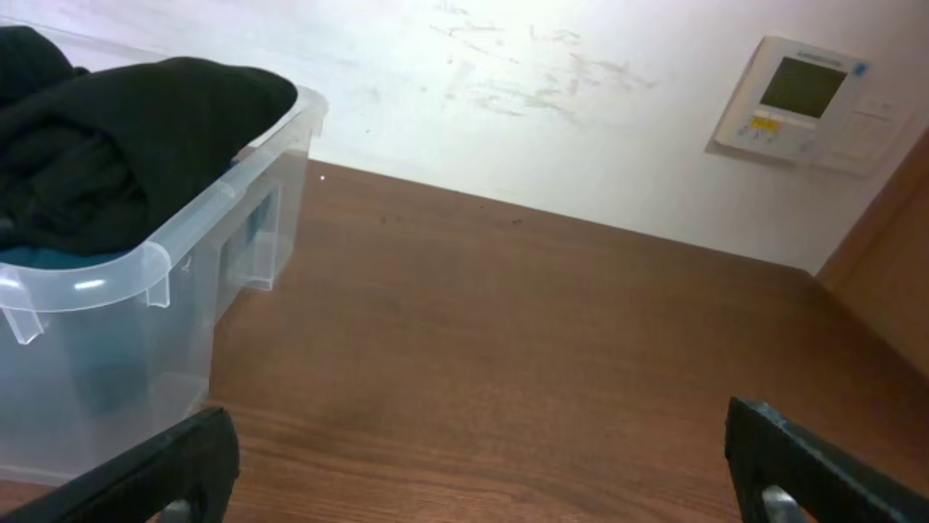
- What's the fingertip-to-target distance if the target is the container located at column 108, row 324?
- 15.1 centimeters
- How far does the hand need to go straight ahead to be even with the garment located at column 121, row 140?
- 13.1 centimeters
- In gripper terms, how much left/right and up/down until the tool tip points at the garment located at column 121, row 140?
- Left: 14.7 centimeters and up: 3.4 centimeters
